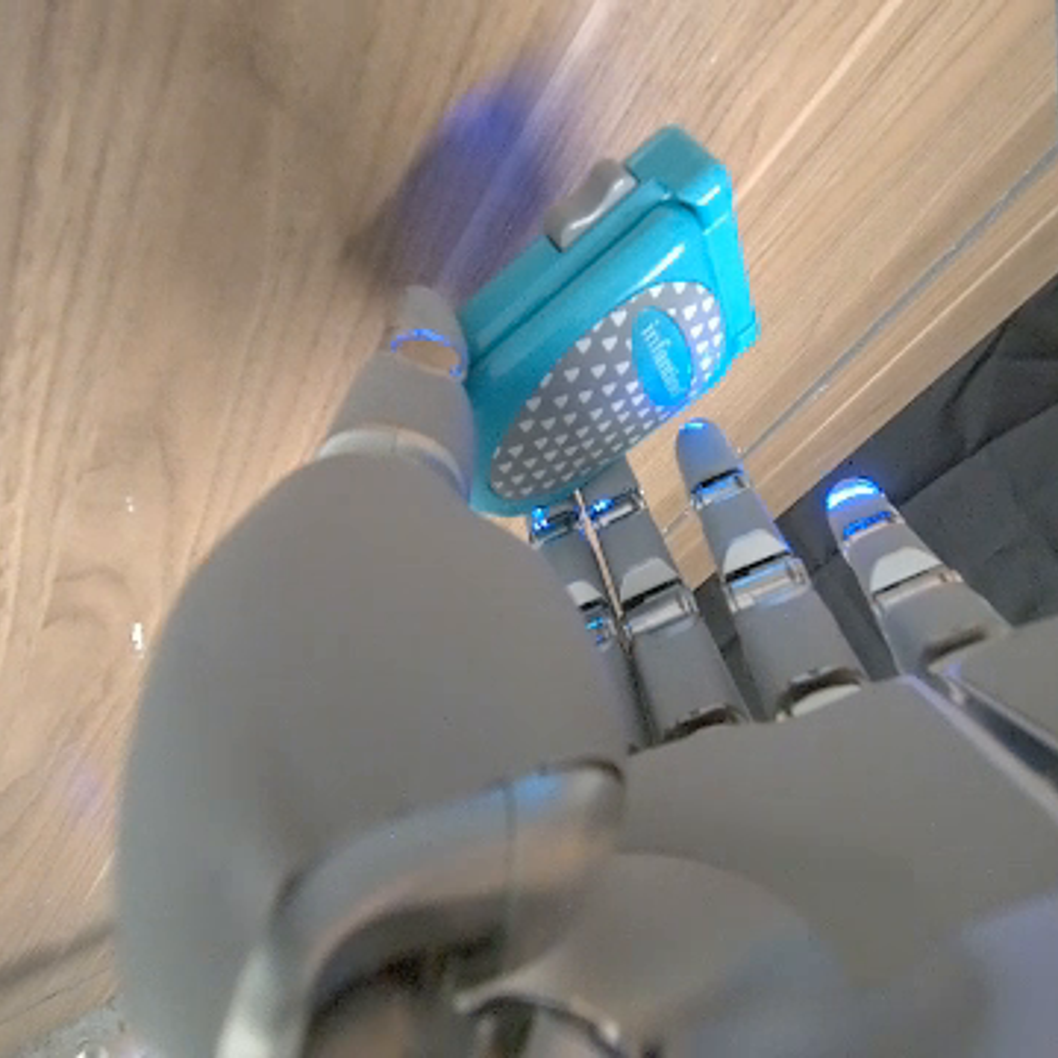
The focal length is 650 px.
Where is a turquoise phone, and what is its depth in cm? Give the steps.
Pixel: (603, 307)
Edges: (518, 257), (679, 412)
Size in pixels = √((679 - 518)² + (412 - 257)²) = 223 px
Physical size ≈ 4.3 cm
Depth = focal length · physical size / size in pixels = 650 · 4.3 / 223 = 12.5 cm
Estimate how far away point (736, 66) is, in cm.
19.5
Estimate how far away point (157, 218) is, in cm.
14.1
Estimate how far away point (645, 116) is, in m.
0.191
